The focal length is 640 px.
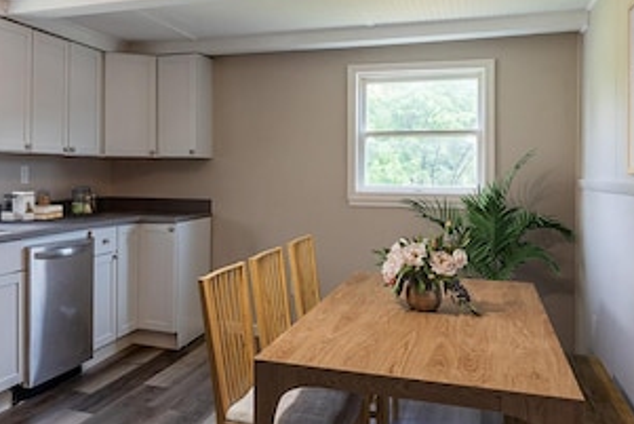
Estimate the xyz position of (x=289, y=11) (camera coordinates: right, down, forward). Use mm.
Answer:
(-175, -1188, 3829)

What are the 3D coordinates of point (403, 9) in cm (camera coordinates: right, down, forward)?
(48, -119, 392)

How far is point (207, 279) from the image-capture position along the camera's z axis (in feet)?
6.74

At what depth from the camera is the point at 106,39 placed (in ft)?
14.5

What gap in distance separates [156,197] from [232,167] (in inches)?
27.2

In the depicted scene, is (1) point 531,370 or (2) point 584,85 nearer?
(1) point 531,370

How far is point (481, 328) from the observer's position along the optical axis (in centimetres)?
235

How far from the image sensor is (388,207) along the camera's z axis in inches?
187

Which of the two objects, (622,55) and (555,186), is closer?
(622,55)

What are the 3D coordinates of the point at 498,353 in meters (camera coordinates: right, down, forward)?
(0.51, 0.41, 2.05)

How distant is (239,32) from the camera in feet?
14.4

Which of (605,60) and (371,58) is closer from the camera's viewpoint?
(605,60)

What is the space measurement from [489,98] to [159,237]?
241cm

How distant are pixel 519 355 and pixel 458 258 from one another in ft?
1.92

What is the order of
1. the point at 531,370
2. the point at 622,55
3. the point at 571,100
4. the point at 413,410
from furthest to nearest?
the point at 571,100 > the point at 413,410 > the point at 622,55 > the point at 531,370

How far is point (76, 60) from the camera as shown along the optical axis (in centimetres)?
416

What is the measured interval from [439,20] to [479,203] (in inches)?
46.7

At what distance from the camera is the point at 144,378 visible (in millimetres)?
3792

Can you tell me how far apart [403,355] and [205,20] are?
2754 mm

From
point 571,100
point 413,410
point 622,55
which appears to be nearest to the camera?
point 622,55

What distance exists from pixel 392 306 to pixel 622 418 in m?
0.80

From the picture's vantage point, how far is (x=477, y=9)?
3.99 meters

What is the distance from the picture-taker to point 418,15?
4097mm
